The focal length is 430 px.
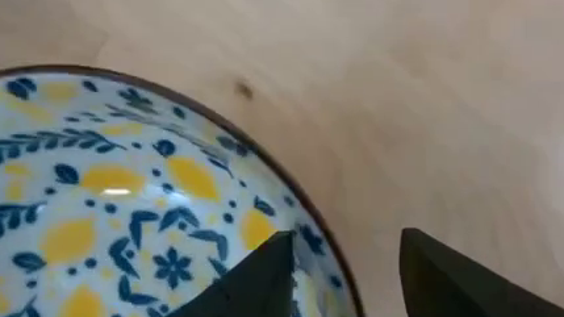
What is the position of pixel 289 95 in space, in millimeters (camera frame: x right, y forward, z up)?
(3, 133, 20)

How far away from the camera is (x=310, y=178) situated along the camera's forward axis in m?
0.135

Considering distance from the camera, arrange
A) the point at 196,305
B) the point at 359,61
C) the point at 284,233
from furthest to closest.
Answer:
the point at 359,61, the point at 284,233, the point at 196,305

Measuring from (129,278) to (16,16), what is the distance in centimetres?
9.6

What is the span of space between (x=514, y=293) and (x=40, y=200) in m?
0.137

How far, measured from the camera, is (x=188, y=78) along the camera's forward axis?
0.454 ft

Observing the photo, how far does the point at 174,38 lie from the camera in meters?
0.138

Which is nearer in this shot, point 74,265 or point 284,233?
point 284,233

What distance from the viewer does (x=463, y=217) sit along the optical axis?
12.8 cm

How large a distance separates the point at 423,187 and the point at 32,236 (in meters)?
0.127

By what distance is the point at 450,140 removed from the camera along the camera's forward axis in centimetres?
12.6

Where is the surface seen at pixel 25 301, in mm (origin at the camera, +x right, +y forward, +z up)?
(-84, 139, -47)

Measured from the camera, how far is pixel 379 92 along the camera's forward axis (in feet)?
0.421

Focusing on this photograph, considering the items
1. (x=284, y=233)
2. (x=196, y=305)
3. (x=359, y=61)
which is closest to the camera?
(x=196, y=305)

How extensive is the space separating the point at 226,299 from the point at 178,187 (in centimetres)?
7.6

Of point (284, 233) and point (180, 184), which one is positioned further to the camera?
point (180, 184)

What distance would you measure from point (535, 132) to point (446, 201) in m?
0.033

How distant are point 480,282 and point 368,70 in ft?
0.245

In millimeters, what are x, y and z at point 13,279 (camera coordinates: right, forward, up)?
(-87, 138, -39)

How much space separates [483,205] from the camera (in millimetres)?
127

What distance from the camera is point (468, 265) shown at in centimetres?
8.0

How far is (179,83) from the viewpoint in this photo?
139mm
